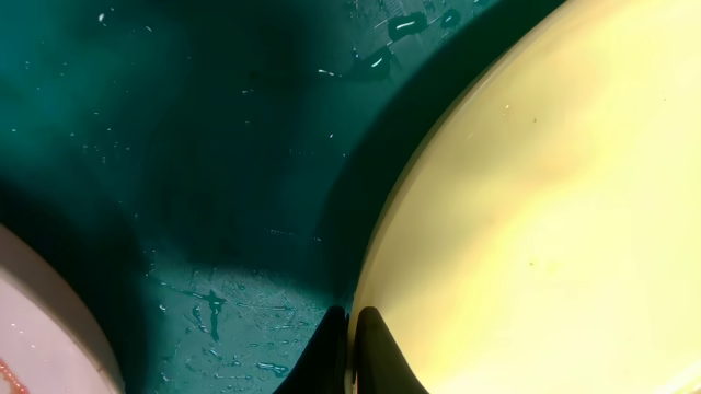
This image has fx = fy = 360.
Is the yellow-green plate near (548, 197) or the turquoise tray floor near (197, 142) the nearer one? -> The turquoise tray floor.
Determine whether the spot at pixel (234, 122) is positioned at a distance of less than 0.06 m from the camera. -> Nope.
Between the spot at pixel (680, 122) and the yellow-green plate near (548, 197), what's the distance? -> Approximately 42 mm.
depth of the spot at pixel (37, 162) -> Approximately 74 mm.
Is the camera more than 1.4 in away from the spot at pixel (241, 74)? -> Yep.
